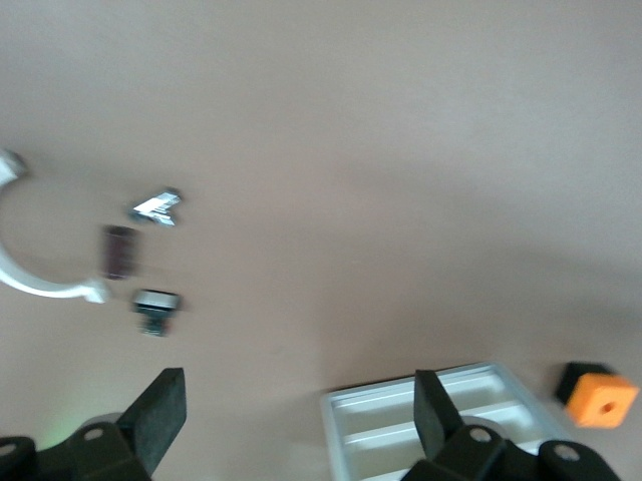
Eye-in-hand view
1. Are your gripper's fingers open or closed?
My gripper's fingers are open, with a wide gap between them.
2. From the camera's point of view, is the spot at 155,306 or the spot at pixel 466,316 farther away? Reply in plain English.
Of the spot at pixel 466,316 and the spot at 155,306, the one farther from the camera is the spot at pixel 466,316.
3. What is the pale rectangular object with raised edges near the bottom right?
It looks like a white tray divided into compartments.
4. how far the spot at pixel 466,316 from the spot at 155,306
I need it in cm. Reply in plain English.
The direct distance between the spot at pixel 466,316 and the spot at 155,306 works out to 44 cm.
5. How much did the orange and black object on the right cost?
I can't tell its price.
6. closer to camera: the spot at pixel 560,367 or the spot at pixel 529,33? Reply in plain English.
Between the spot at pixel 560,367 and the spot at pixel 529,33, the one that comes first in depth is the spot at pixel 529,33.
